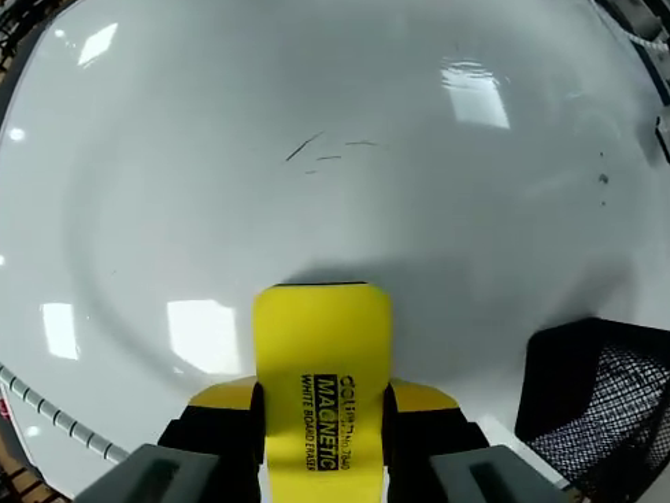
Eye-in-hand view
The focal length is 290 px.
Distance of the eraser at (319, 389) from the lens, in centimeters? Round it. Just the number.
9

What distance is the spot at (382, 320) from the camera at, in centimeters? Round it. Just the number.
9

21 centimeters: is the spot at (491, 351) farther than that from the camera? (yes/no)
no

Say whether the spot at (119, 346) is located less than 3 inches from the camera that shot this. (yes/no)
no

